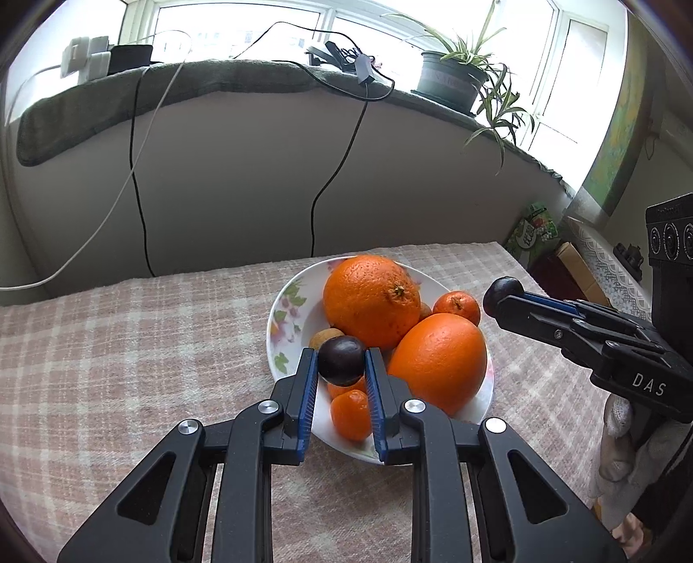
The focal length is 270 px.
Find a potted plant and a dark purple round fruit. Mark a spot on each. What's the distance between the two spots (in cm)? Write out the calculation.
Potted plant: pixel (455, 82), depth ~ 36.7 cm
Dark purple round fruit: pixel (341, 360), depth ~ 11.3 cm
Difference across the image ~ 48.2 cm
Depth difference = 36.7 - 11.3 = 25.4 cm
Distance = sqrt(difference across the image**2 + depth difference**2) = sqrt(48.2**2 + 25.4**2) = 54.5 cm
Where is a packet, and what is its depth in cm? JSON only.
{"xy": [535, 230], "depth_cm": 65.4}
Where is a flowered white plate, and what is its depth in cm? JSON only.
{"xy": [282, 312], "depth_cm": 18.3}
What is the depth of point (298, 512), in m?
0.115
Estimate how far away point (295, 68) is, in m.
0.235
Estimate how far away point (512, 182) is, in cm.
55.2
